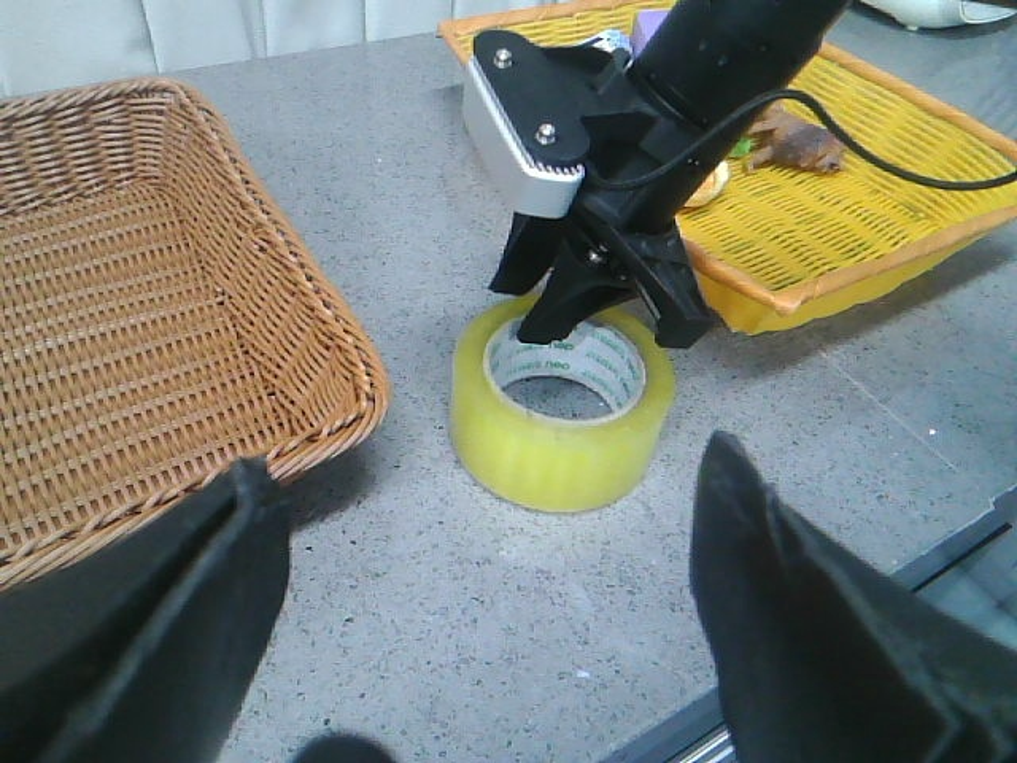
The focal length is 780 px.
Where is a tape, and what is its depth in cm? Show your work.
Pixel: (534, 460)
Opposite edges: (452, 392), (662, 421)
Apparent size = √((662 - 452)² + (421 - 392)²) = 212 px
Actual size ≈ 10.1 cm
Depth = focal length · actual size / apparent size = 780 · 10.1 / 212 = 37.2 cm
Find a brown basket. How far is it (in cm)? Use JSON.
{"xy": [178, 340], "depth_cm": 42.9}
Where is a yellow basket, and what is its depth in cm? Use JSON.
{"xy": [792, 247], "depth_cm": 53.8}
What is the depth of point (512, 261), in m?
0.384
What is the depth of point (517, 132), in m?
0.270
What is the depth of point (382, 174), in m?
0.588
